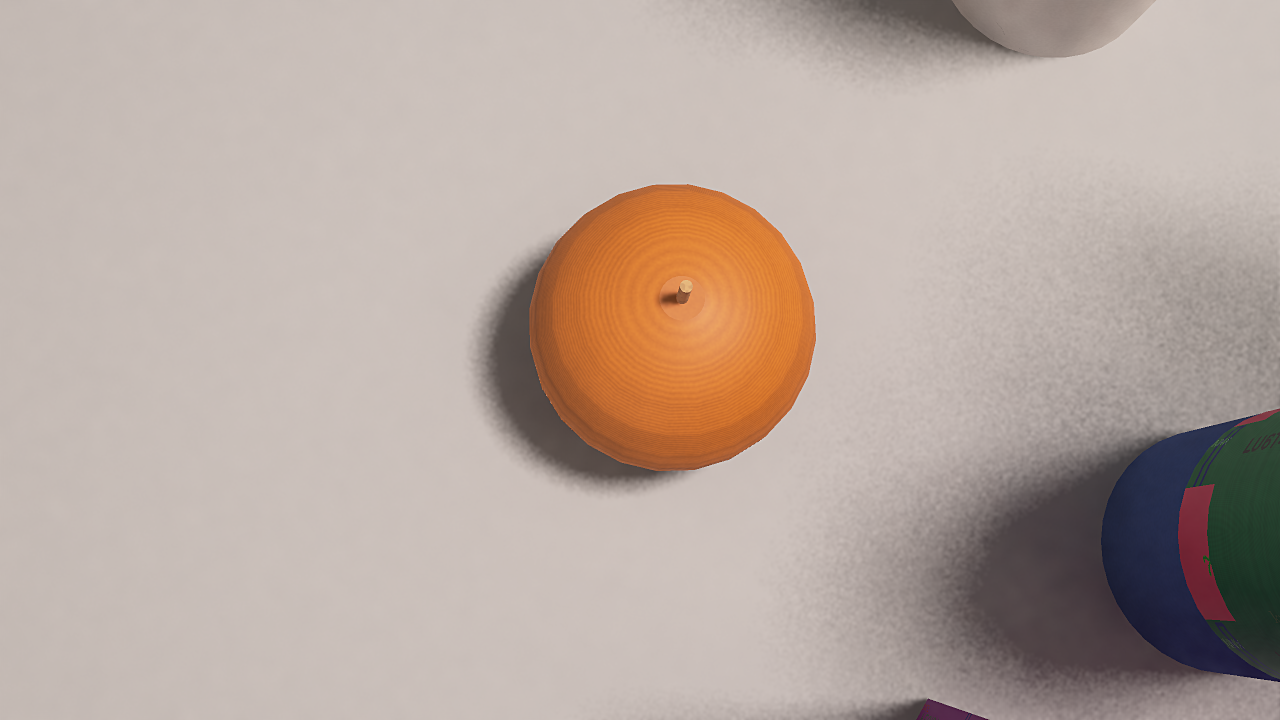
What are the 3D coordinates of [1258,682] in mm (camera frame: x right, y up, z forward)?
(151, -79, 297)

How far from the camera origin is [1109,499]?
303mm

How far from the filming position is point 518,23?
319 mm

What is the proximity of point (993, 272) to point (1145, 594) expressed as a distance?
0.087m

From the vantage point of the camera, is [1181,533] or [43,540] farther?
[43,540]

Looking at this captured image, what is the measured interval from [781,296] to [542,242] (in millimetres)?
79

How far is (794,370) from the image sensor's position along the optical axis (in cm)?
25.9

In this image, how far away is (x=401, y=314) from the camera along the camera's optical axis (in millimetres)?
304

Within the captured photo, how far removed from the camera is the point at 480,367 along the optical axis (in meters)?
0.302

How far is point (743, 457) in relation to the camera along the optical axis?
301mm

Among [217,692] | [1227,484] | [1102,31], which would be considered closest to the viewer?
[1227,484]

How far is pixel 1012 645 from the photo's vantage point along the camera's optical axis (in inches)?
11.66

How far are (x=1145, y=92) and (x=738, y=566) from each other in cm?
16.6

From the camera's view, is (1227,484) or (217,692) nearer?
(1227,484)

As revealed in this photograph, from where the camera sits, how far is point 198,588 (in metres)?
0.290

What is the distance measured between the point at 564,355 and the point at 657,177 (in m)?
0.077

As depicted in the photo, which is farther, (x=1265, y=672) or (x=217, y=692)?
(x=217, y=692)

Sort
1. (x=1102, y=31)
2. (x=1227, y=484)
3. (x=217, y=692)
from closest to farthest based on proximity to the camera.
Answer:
(x=1227, y=484), (x=217, y=692), (x=1102, y=31)

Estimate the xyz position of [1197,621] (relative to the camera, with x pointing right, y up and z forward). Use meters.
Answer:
(0.121, -0.057, 0.263)

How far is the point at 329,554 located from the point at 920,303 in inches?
6.28

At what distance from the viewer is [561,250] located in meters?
0.263

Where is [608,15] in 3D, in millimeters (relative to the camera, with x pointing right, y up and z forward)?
(-8, 91, 320)

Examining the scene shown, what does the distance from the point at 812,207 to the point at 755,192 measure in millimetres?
15
